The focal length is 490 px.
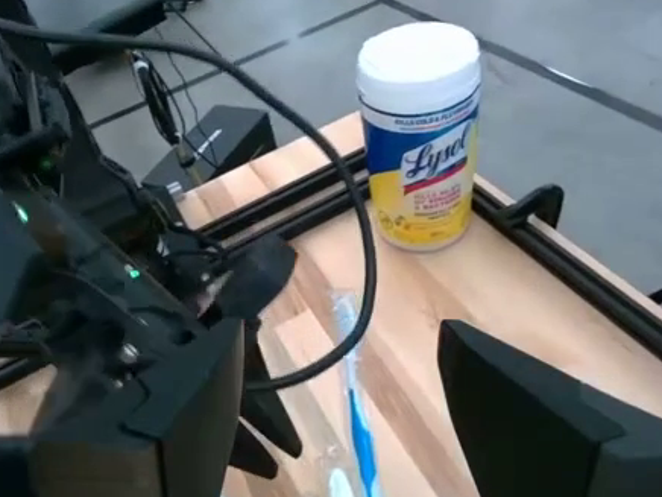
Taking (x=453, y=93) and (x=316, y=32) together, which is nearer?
(x=453, y=93)

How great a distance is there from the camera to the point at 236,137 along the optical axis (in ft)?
6.29

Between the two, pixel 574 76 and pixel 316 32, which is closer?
pixel 574 76

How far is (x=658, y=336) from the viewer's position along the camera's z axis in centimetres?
44.0

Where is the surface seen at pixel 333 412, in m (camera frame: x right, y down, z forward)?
(0.001, 0.150, 0.450)

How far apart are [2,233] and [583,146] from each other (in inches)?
85.96

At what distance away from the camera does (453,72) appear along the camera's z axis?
16.52 inches

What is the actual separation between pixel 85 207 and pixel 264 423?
29.2 centimetres

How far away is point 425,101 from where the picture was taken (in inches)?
16.80

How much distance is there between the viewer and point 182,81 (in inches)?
110.93

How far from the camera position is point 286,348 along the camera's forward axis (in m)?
0.50

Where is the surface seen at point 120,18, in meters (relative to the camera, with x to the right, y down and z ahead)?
(-0.393, -0.428, 0.892)

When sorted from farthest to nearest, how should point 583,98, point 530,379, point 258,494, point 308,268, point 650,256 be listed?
1. point 583,98
2. point 650,256
3. point 308,268
4. point 258,494
5. point 530,379

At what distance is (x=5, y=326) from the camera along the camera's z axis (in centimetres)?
16.3

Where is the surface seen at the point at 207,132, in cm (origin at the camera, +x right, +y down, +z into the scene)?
(-50.7, -47.0, 198.0)

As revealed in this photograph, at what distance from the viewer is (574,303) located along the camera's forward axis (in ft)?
1.62

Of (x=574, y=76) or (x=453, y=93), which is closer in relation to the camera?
(x=453, y=93)

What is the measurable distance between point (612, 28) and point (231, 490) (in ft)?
9.59

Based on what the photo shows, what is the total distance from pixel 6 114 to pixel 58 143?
0.095 feet

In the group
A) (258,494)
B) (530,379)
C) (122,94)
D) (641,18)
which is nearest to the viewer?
(530,379)

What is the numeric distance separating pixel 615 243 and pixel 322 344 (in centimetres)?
148.9

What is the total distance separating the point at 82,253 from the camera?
0.769ft

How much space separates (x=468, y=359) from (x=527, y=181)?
198.0cm
